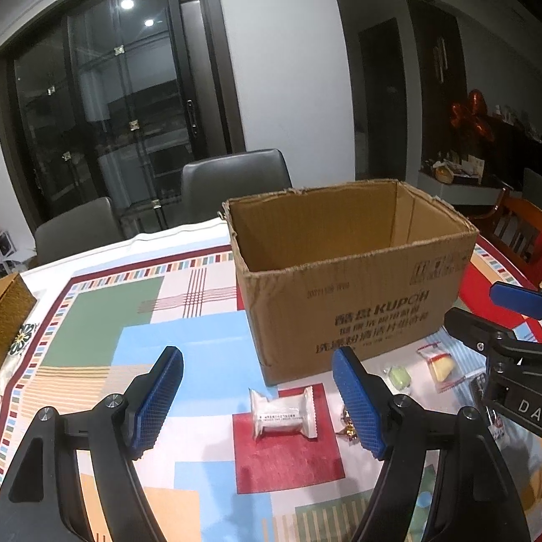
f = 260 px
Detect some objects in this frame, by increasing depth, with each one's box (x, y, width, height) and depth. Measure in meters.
1. cardboard box: [224, 180, 253, 204]; 0.170 m
2. gold wrapped candy: [336, 406, 22, 36]; 0.195 m
3. white wrapped snack: [250, 386, 67, 53]; 0.203 m
4. red clear snack packet: [417, 342, 48, 51]; 0.211 m
5. green wrapped candy: [388, 366, 23, 25]; 0.224 m
6. black leather chair: [35, 197, 90, 68]; 0.674 m
7. black leather chair: [182, 149, 109, 74]; 0.815 m

